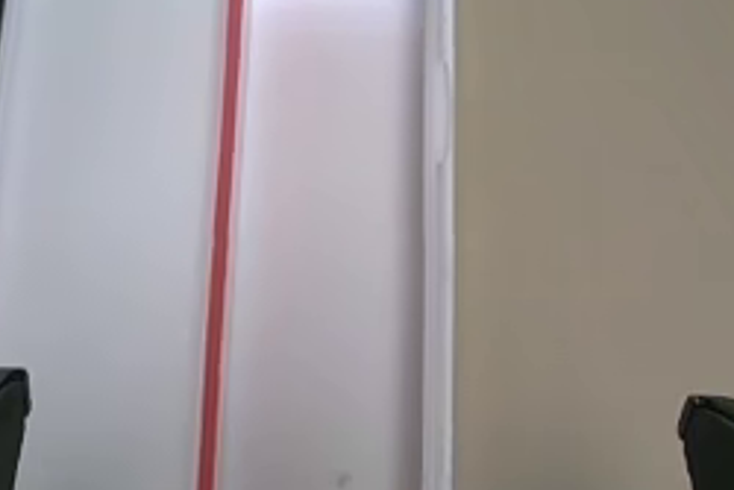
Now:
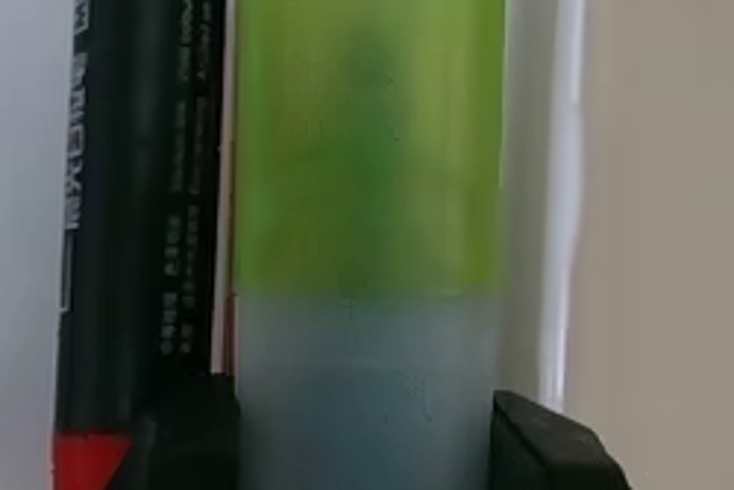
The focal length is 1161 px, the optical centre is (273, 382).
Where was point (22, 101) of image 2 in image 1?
[87, 96]
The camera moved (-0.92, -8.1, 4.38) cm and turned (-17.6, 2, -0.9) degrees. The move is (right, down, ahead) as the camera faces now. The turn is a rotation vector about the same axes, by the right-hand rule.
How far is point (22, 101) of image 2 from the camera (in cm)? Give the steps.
In image 1: (87, 96)
Lens distortion: small
Corrected for the turn = (87, 96) rotated by (17.6, -2, 0.9) degrees = (24, -335)
Parallax in y = -335 - 101 = -436 px
Pixels from centre = -335 - 382 = -717 px
Depth = (focal length * move down - pixels from centre * move ahead) / parallax = (1161 * (-8.1) - (-717) * 4.38) / (-436) = (-9404.1 - (-3140.46)) / (-436) = -6263.64 / (-436) = 14.4 cm
